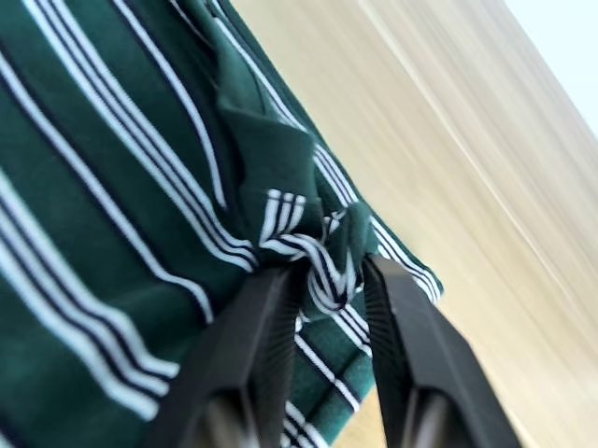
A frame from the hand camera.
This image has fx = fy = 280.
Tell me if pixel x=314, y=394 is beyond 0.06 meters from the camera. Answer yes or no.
Yes.
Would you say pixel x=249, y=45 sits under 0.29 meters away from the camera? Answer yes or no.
Yes.
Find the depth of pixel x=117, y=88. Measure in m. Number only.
0.101
